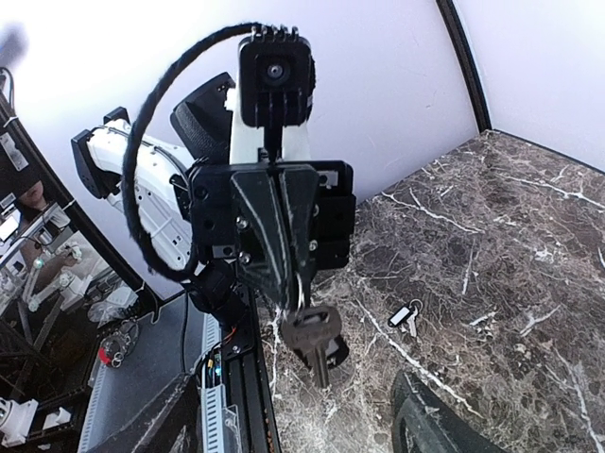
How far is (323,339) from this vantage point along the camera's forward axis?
0.426 ft

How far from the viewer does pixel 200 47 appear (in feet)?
0.462

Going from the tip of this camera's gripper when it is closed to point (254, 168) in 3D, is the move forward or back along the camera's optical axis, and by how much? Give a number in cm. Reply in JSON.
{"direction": "forward", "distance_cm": 8.6}

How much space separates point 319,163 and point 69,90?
0.662 meters

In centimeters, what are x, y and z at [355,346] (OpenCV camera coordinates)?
(9.0, 17.4, 44.3)

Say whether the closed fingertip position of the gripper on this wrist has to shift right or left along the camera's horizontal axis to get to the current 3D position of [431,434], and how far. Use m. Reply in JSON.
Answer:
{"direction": "right", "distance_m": 0.033}

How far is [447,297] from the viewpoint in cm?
42.7

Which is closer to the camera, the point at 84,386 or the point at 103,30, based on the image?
the point at 103,30

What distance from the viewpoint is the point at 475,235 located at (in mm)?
487

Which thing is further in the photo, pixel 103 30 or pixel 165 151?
pixel 103 30

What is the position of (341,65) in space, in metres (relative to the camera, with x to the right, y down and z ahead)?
(0.105, -0.355, 0.645)

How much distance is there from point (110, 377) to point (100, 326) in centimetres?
28.7

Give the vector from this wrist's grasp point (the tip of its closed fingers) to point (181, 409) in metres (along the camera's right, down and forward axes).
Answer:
(-0.032, -0.001, -0.016)

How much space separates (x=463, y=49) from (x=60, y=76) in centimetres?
94.4

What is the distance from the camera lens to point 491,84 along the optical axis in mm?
648

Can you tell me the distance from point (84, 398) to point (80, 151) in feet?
2.069

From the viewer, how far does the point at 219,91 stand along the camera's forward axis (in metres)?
0.236

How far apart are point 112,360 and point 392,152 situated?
87.0cm

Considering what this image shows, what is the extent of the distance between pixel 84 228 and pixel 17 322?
3.172 metres

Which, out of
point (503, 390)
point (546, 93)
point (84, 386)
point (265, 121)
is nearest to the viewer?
point (265, 121)

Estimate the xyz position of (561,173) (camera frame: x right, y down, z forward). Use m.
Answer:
(0.515, -0.104, 0.468)

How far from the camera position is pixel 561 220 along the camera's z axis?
1.317 feet

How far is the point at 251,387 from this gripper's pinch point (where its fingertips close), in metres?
0.429

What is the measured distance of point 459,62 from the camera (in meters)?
0.679

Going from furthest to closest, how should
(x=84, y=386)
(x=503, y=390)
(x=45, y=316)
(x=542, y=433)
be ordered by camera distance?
(x=45, y=316)
(x=84, y=386)
(x=503, y=390)
(x=542, y=433)

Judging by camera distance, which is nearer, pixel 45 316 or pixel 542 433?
pixel 542 433

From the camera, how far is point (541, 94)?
0.500m
